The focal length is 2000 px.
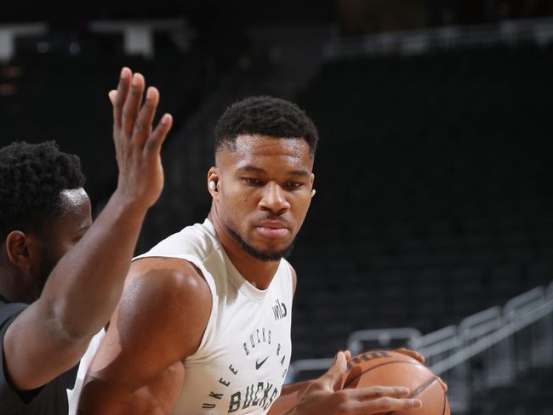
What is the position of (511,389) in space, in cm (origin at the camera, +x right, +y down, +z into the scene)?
(210, 163, 1783)

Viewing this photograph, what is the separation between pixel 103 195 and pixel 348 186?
3.22 metres

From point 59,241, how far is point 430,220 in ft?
61.4

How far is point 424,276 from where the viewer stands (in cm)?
2087

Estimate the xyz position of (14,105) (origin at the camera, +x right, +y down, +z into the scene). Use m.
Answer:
(-3.56, -1.38, 27.12)

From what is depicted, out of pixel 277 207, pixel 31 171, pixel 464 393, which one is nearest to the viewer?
pixel 31 171

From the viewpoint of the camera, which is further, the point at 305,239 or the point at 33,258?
the point at 305,239

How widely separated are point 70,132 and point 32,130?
1.69 feet

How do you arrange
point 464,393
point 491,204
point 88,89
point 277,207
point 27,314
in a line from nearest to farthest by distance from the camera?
point 27,314, point 277,207, point 464,393, point 491,204, point 88,89

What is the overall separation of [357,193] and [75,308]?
67.6ft

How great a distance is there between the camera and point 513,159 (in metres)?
23.6

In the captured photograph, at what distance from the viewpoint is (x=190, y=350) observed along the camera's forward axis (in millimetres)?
4913

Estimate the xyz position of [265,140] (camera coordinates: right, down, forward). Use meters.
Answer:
(-0.03, -0.18, 5.25)

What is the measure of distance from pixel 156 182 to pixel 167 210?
70.5 ft

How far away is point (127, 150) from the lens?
3.44 meters

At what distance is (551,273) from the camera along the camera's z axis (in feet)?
66.0

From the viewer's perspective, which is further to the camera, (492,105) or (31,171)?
(492,105)

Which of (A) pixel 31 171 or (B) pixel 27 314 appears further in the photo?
(A) pixel 31 171

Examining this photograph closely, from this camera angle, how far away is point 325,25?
3460 cm

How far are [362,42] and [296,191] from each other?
2755cm

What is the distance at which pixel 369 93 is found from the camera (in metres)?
27.4

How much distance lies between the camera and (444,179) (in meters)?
23.5

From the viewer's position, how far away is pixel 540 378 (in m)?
18.1
